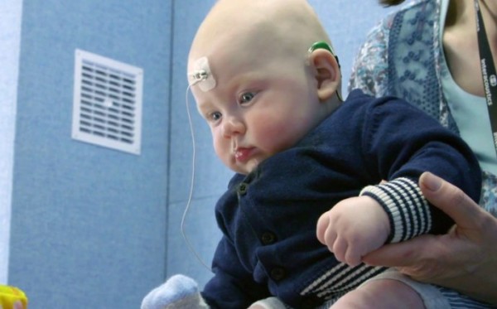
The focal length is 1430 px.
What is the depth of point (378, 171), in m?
1.421
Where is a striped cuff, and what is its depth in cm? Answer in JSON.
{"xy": [402, 208], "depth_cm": 129.6}
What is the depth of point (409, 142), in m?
1.366
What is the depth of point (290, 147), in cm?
147.4
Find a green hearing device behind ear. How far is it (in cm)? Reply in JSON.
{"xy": [329, 49], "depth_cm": 150.2}
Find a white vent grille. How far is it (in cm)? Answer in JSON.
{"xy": [107, 103], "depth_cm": 285.0}
